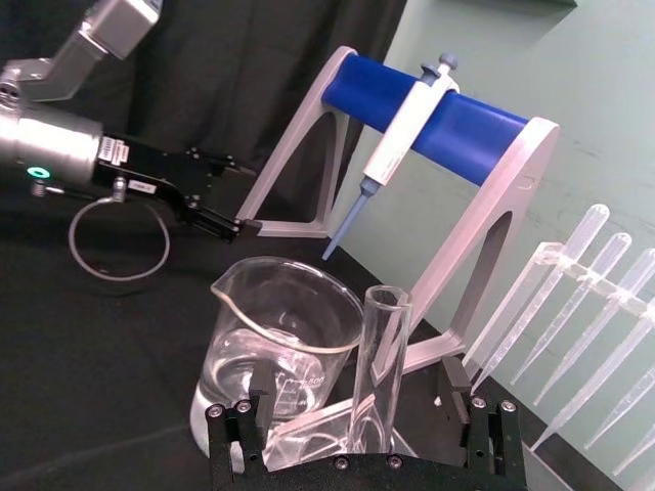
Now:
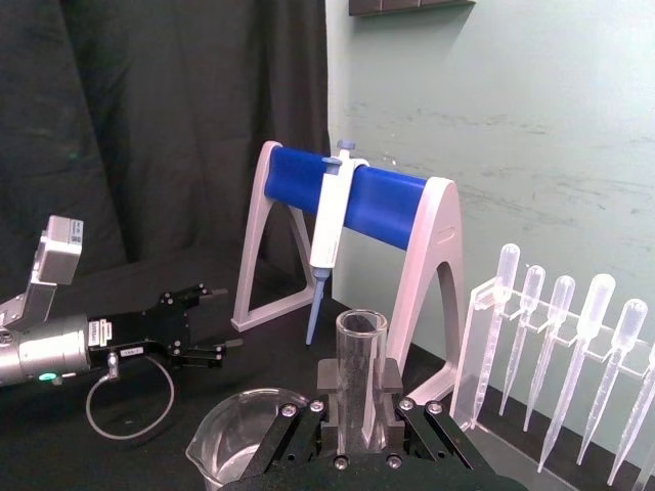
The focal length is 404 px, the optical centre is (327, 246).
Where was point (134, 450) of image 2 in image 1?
[105, 299]
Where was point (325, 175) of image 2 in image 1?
[418, 83]
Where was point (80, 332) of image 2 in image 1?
[95, 139]
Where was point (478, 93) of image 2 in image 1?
[544, 96]
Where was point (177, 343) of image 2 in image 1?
[196, 197]
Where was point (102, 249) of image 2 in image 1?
[106, 106]
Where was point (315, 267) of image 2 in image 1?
[368, 177]
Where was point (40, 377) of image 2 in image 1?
[29, 170]
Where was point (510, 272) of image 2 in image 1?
[589, 234]
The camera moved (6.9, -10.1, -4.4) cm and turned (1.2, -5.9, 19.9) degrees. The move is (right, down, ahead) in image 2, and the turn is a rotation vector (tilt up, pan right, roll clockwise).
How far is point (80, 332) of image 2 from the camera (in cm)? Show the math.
Match in image 1: (95, 139)
Lens distortion: small
Corrected for the turn = (95, 139) rotated by (-1.2, 5.9, -19.9) degrees = (128, 227)
Parallax in y = 227 − 332 = -105 px
Pixels from centre = 227 − 246 = -19 px
Depth = (focal length × move down − pixels from centre × move ahead) / parallax = (404 × (-10.1) − (-19) × (-4.4)) / (-105) = (-4080.4 − 83.6) / (-105) = -4164 / (-105) = 39.7 cm
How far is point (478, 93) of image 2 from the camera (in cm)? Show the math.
Match in image 1: (544, 96)
Lens distortion: small
Corrected for the turn = (544, 96) rotated by (-1.2, 5.9, -19.9) degrees = (530, 22)
Parallax in y = 22 − 93 = -71 px
Pixels from centre = 22 − 246 = -224 px
Depth = (focal length × move down − pixels from centre × move ahead) / parallax = (404 × (-10.1) − (-224) × (-4.4)) / (-71) = (-4080.4 − 985.6) / (-71) = -5066 / (-71) = 71.4 cm
